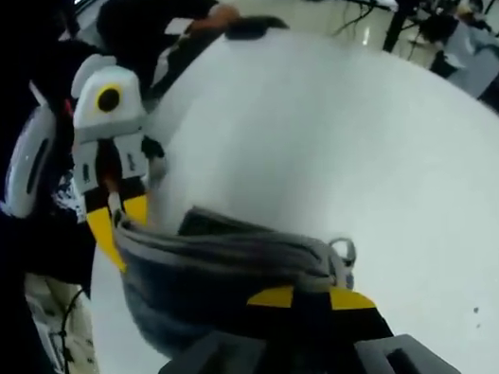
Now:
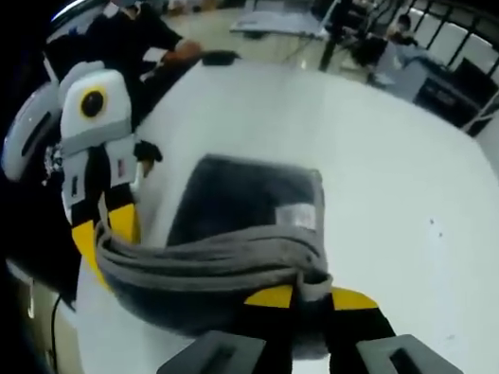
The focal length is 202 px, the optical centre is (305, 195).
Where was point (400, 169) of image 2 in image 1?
[469, 229]
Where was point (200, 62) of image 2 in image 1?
[222, 35]
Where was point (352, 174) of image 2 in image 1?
[406, 242]
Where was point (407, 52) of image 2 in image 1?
[480, 37]
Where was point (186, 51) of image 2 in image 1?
[220, 18]
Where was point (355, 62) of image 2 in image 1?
[423, 36]
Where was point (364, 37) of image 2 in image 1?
[432, 11]
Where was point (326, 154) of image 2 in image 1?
[376, 205]
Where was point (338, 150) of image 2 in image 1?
[396, 196]
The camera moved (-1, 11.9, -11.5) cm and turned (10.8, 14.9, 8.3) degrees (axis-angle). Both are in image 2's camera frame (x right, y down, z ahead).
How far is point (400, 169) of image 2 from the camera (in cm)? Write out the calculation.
Same point in image 1: (469, 229)
Lens distortion: too large to triangulate
Depth by eye ≈ 38.4 cm
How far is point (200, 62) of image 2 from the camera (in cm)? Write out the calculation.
Same point in image 1: (222, 35)
Lens distortion: too large to triangulate
Depth by eye ≈ 44.3 cm
